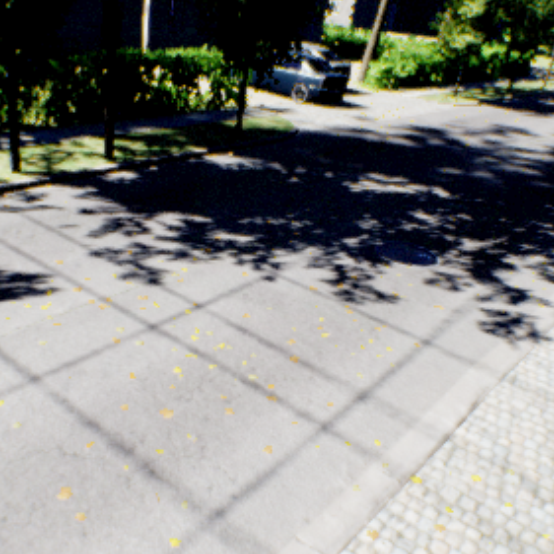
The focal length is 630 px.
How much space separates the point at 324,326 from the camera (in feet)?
29.0

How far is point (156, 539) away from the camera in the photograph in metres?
5.06

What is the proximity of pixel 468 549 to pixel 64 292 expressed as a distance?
5.96 meters

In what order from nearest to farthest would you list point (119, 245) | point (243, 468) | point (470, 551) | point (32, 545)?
point (32, 545), point (470, 551), point (243, 468), point (119, 245)

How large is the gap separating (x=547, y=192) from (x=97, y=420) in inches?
592

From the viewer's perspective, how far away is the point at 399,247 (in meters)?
12.1

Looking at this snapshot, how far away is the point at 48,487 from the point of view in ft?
17.6

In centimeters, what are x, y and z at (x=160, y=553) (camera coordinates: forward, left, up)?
(494, 95, -224)

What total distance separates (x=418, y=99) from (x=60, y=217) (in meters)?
22.1

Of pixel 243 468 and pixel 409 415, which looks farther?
pixel 409 415

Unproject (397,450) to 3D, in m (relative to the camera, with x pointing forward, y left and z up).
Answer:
(6.61, -1.24, -1.84)

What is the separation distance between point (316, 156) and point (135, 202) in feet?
22.4

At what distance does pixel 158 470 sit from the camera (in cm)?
578

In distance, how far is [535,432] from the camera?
7236mm

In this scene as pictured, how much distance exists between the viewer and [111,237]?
10.5 metres

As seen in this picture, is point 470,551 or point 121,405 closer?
point 470,551

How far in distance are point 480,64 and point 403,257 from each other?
30.8 metres

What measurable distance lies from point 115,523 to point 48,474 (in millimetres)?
855

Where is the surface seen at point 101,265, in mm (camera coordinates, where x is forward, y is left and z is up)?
(9526, 2711, 158)

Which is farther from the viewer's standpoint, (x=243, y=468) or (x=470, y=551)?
(x=243, y=468)

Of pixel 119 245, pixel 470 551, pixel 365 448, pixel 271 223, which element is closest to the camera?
pixel 470 551

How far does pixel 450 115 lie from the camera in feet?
88.3

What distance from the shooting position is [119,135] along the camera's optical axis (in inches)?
639
